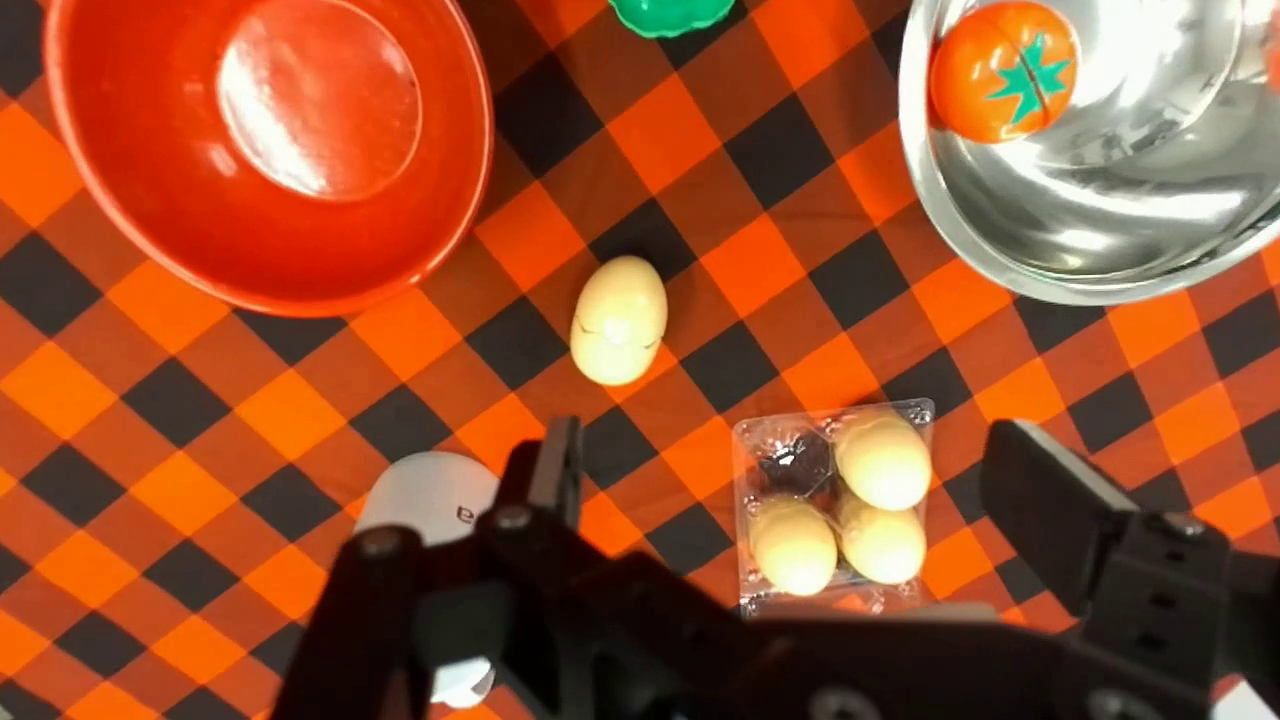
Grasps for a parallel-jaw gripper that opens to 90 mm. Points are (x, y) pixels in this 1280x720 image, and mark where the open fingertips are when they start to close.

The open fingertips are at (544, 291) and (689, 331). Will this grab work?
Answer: Yes

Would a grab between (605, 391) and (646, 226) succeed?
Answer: Yes

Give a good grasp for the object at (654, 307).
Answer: [[555, 294], [678, 329]]

